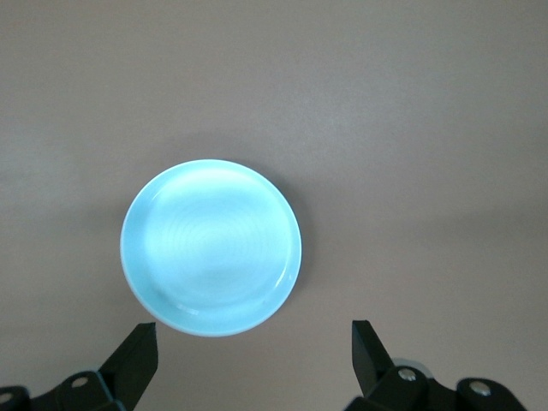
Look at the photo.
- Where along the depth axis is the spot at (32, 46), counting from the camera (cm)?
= 32.8
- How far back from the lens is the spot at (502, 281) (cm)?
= 36.2
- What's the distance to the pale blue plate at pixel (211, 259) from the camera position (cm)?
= 35.8
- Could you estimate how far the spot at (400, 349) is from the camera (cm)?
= 37.2
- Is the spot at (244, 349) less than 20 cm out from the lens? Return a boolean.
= False
